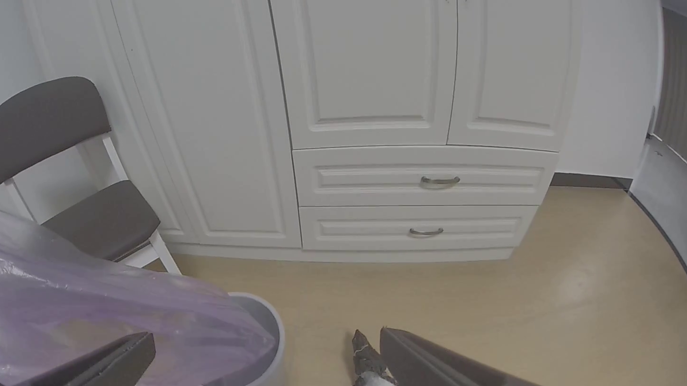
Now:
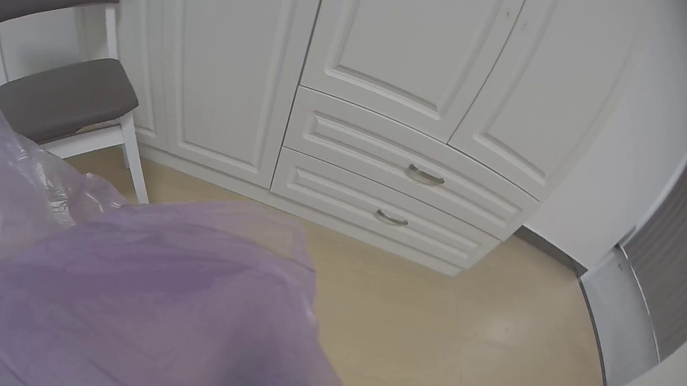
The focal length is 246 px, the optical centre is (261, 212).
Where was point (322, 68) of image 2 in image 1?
[307, 127]
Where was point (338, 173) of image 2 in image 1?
[358, 212]
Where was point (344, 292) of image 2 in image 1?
[407, 320]
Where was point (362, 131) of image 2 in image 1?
[364, 167]
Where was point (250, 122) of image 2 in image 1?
[263, 196]
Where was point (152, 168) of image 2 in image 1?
[191, 261]
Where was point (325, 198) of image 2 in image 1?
[356, 237]
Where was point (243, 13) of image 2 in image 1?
[220, 106]
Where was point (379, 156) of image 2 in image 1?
[389, 182]
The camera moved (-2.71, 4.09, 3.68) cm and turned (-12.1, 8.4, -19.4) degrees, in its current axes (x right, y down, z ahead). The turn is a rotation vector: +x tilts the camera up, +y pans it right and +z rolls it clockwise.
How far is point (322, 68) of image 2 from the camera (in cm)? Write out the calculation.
In image 1: (307, 127)
Lens distortion: too large to triangulate
Depth by eye ≈ 51.0 cm
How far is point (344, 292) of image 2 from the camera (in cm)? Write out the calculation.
In image 1: (407, 320)
Lens distortion: too large to triangulate
Depth by eye ≈ 70.7 cm
